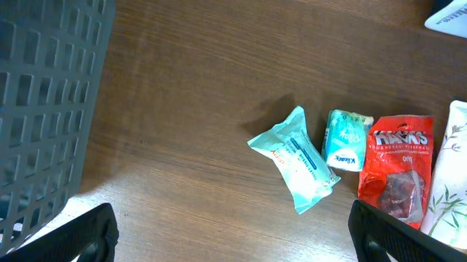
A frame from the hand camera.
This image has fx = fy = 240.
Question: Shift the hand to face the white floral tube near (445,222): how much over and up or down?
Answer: Right: 276 millimeters, down: 169 millimeters

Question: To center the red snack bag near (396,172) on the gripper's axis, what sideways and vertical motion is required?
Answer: Right: 210 millimeters, down: 109 millimeters

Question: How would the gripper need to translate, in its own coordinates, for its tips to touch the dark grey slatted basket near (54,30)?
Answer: Left: 164 millimeters, up: 61 millimeters, forward: 162 millimeters

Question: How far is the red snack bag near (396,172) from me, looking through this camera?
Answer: 304 millimeters

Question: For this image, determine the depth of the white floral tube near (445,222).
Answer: 306 millimeters

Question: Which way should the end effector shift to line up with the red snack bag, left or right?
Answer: Right

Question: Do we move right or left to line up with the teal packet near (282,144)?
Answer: Right

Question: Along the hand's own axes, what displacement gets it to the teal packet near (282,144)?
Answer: Right: 62 millimeters, down: 75 millimeters, forward: 193 millimeters

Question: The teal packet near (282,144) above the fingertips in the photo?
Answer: Yes

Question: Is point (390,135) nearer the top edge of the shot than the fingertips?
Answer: Yes

